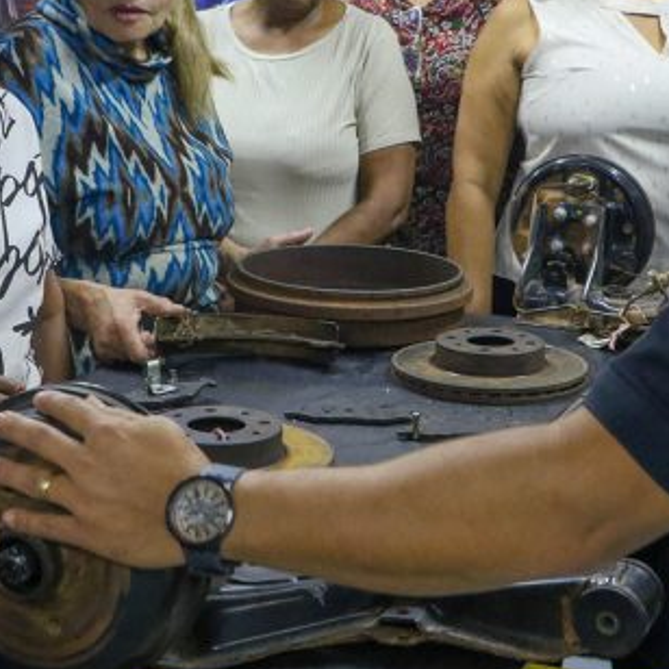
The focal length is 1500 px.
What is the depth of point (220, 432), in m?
1.88
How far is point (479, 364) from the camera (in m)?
2.38
